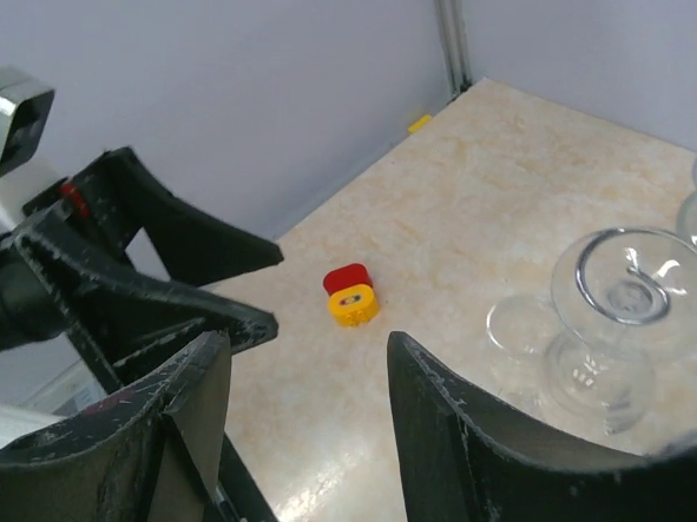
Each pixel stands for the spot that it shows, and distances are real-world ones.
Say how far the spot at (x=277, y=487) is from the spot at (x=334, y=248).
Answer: 35.3 centimeters
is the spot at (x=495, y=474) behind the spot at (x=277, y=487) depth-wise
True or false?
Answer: false
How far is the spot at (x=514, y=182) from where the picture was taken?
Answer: 75.8 centimeters
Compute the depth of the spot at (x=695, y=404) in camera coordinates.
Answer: 51.3 centimeters
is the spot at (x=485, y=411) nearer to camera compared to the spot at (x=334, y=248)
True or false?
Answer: true
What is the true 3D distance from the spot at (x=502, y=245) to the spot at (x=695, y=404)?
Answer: 27.8 centimeters
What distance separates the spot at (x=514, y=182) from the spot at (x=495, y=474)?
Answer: 74.3 centimeters
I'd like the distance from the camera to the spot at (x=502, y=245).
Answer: 69.5 centimeters
